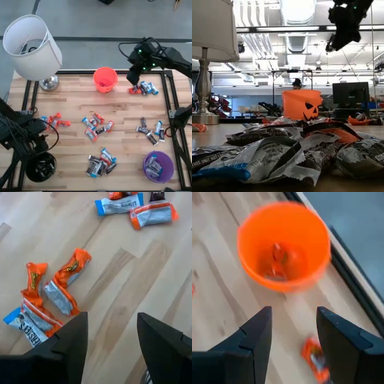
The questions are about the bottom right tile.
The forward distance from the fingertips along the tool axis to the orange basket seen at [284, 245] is 29.5 cm.
